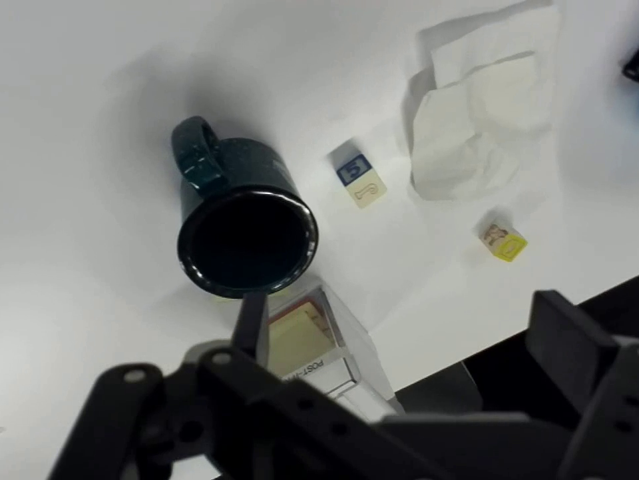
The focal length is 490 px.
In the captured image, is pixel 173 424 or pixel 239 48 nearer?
pixel 173 424

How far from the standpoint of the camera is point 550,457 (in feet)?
0.284

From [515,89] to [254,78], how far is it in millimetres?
235

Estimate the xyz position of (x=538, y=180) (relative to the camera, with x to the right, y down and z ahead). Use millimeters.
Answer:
(231, -63, 522)

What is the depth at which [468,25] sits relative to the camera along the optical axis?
40.1 centimetres

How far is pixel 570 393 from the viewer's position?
0.445 feet

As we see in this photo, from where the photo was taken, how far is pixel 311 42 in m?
0.377

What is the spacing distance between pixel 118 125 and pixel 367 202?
216 millimetres

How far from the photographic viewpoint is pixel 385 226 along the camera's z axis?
50.3 centimetres

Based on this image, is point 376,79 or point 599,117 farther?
point 599,117

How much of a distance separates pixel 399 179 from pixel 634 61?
241 millimetres

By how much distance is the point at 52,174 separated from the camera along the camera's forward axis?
38.6cm

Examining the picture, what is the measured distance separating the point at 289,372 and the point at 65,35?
341 millimetres

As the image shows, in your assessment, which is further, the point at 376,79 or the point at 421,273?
the point at 421,273

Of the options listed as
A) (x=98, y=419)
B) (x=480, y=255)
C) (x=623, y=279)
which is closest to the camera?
(x=98, y=419)

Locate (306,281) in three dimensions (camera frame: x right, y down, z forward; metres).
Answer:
(-0.014, 0.044, 0.517)

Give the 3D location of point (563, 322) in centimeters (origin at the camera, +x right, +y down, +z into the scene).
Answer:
(6.9, 2.3, 13.9)

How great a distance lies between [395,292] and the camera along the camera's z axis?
56.3cm

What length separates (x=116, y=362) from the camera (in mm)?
520

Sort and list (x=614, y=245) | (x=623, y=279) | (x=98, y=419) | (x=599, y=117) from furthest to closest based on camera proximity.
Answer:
(x=623, y=279)
(x=614, y=245)
(x=599, y=117)
(x=98, y=419)

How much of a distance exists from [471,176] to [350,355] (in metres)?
0.203

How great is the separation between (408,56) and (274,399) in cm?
37.0

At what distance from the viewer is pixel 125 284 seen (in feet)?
1.526
